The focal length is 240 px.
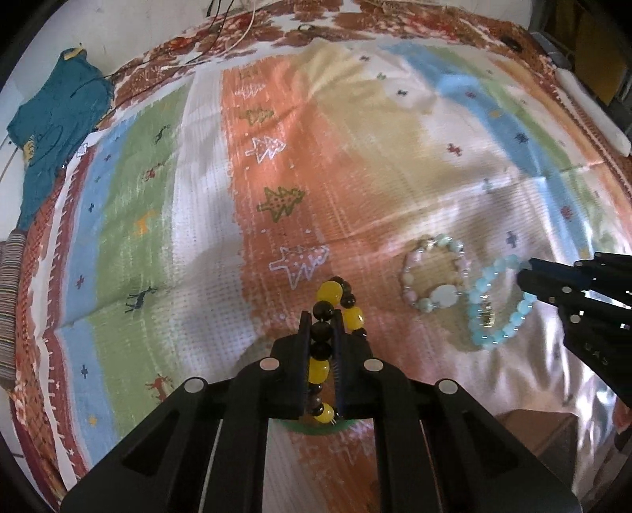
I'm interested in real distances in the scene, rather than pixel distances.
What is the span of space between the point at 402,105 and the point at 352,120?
7.5cm

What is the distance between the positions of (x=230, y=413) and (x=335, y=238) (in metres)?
0.149

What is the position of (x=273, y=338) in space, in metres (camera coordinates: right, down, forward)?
(-0.032, 0.054, 0.160)

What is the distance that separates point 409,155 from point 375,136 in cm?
4.2

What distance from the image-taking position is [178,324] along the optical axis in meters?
0.156

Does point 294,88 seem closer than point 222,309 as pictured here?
No

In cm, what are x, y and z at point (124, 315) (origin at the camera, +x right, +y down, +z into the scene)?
(-17.7, 5.0, 16.2)

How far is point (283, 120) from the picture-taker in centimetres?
24.2

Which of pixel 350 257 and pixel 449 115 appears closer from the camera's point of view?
pixel 350 257

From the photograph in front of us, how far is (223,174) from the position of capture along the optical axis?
0.216 m

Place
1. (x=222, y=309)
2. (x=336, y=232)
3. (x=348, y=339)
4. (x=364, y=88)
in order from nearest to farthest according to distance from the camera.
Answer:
(x=348, y=339) → (x=222, y=309) → (x=336, y=232) → (x=364, y=88)

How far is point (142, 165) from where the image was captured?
0.238 meters

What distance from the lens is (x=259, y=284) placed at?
16.4cm

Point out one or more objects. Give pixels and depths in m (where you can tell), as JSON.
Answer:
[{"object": "striped patterned cloth", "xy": [277, 158], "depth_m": 0.221}, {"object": "blue bracelet", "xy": [498, 300]}, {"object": "teal garment", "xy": [55, 118]}, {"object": "yellow-and-black bead bracelet", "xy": [330, 294]}]

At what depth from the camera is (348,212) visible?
0.193 metres

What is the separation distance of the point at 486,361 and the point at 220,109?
401 millimetres

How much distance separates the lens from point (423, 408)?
60mm

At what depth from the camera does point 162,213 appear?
0.667 ft
